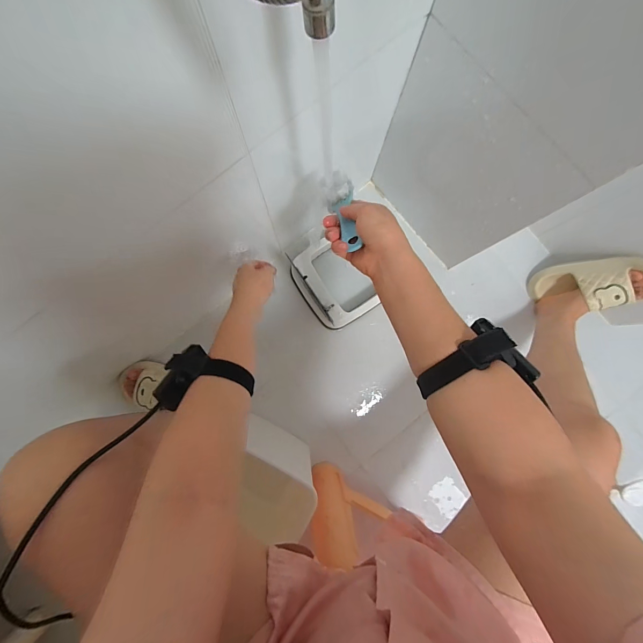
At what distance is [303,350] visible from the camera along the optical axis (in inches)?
30.41

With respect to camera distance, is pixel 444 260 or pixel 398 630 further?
pixel 444 260

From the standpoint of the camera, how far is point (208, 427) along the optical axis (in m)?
0.281

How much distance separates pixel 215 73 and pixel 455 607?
0.583 metres

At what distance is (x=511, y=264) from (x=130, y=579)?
2.830ft

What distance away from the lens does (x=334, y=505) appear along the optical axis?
0.615 m

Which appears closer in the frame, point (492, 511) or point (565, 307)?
point (492, 511)

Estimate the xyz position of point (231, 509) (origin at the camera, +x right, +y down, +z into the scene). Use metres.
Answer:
(-0.074, 0.154, 0.264)

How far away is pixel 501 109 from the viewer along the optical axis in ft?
1.351

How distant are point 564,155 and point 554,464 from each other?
365 millimetres

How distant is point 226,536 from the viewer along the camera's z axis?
0.247 m

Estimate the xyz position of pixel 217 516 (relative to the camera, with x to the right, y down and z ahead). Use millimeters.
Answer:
(-81, 150, 250)

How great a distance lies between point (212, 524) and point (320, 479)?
489mm

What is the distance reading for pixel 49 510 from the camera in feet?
0.871

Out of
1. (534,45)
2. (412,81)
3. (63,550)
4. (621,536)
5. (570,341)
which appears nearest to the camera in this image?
(621,536)

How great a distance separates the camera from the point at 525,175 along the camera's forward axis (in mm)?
445

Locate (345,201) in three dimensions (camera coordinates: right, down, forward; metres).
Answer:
(0.032, -0.156, 0.417)

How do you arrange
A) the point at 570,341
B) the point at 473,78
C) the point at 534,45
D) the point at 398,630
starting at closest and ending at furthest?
the point at 398,630 → the point at 534,45 → the point at 473,78 → the point at 570,341

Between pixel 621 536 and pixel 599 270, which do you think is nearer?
pixel 621 536

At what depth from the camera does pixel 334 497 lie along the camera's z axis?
0.638 metres

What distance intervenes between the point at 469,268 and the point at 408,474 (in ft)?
1.672

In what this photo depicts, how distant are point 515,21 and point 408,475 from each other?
0.781 meters

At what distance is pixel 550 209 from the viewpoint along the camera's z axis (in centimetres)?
45.4
